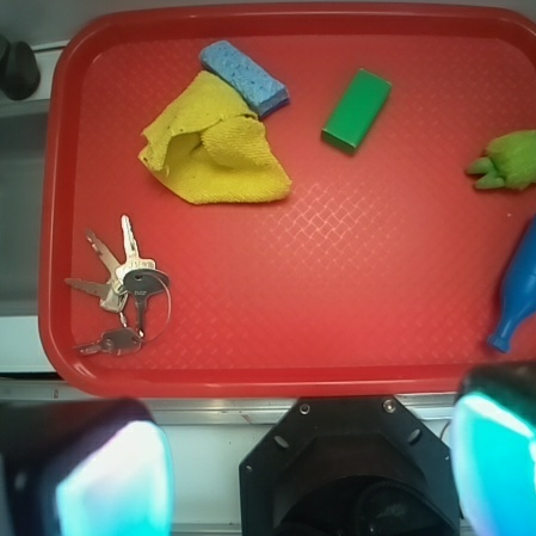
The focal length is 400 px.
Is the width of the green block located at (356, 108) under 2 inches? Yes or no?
Yes
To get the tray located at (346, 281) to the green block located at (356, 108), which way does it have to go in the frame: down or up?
Up
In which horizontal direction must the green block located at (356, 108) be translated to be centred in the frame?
Left
